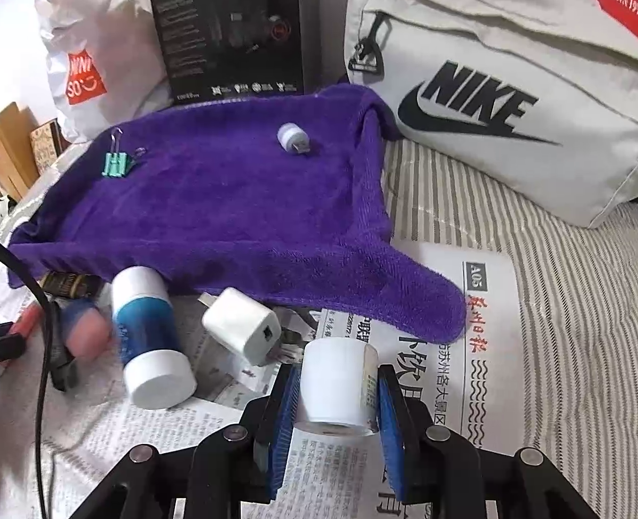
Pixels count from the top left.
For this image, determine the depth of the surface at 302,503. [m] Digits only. 0.107
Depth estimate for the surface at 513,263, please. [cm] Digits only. 18.8
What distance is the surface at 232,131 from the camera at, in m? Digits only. 0.303
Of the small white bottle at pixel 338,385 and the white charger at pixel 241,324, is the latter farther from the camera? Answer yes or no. Yes
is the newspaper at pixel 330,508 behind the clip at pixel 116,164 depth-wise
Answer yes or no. No
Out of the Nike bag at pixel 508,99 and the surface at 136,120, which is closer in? Nike bag at pixel 508,99
